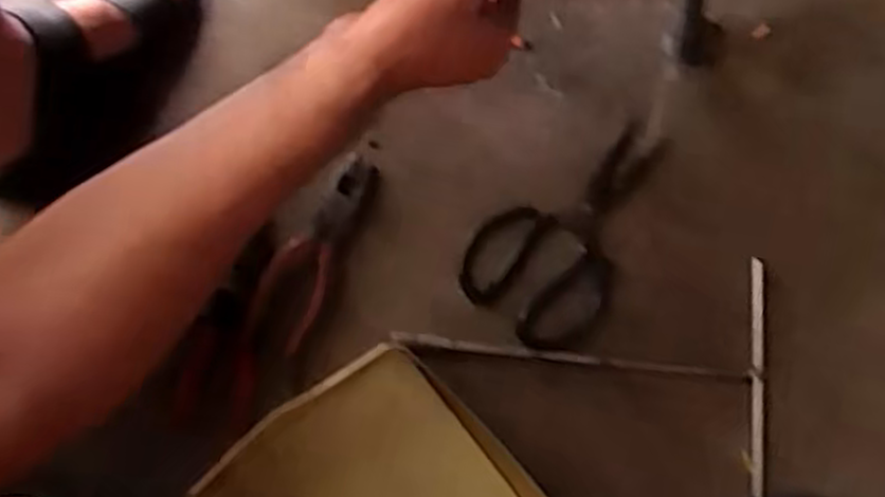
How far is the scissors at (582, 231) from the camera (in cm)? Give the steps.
Opposite edges: (466, 250), (642, 126)
True size across the view ~ 18.0 cm
Apparent size = sqrt((642 - 466)**2 + (250 - 126)**2) = 215 px
Focal length ~ 840 px
Distance = focal length * true size / apparent size = 840 * 18.0 / 215 = 70.3 cm
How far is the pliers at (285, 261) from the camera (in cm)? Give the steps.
Opposite edges: (362, 155), (233, 414)
True size across the view ~ 23.8 cm
Apparent size = sqrt((362 - 233)**2 + (414 - 155)**2) = 289 px
Distance = focal length * true size / apparent size = 840 * 23.8 / 289 = 69.2 cm
